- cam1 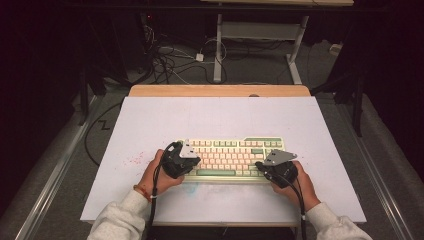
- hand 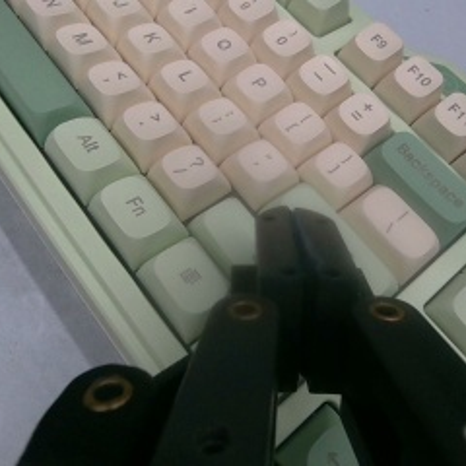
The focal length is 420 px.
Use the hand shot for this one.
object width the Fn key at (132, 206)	1.6 centimetres
